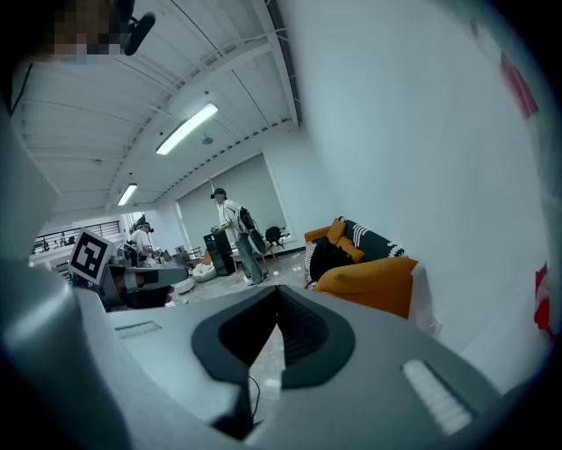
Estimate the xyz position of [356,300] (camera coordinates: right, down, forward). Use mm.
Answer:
(326, 327, 470)

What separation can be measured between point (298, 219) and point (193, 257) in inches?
153.45

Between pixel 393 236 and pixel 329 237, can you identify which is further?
pixel 329 237

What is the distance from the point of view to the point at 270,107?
2049 mm

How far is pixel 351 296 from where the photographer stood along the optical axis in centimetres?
47.3

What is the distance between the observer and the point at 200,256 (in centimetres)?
411.3

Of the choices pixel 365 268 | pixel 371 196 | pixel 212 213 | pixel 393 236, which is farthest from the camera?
pixel 212 213

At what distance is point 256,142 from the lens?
291.6 centimetres

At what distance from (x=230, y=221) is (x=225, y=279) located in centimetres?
155.2

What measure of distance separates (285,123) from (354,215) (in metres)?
2.664

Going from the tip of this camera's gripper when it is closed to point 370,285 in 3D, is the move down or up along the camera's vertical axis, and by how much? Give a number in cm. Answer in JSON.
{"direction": "down", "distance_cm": 20.1}

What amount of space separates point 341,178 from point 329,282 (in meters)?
1.372

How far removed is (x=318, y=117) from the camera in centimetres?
140.6

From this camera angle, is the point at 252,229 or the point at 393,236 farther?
the point at 252,229

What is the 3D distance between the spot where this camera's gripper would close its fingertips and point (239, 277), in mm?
2956

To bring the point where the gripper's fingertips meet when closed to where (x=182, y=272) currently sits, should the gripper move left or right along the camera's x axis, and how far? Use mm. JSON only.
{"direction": "left", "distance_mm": 145}

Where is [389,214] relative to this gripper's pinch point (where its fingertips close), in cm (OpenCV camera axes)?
(68.9, -10.7, 57.6)

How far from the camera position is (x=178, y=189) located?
12.248ft

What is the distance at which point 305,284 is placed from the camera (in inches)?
44.71

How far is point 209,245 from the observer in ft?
9.745

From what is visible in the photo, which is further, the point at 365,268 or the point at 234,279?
the point at 234,279

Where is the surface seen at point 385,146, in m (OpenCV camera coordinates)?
(0.542, -0.388, 0.511)

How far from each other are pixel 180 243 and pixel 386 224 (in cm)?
535.7

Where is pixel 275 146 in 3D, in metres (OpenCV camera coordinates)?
(-0.085, -1.779, 2.843)

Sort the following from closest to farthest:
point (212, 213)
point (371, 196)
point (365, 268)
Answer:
point (365, 268) < point (371, 196) < point (212, 213)

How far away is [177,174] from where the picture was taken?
3.149 meters

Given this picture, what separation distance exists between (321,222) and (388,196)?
2241mm
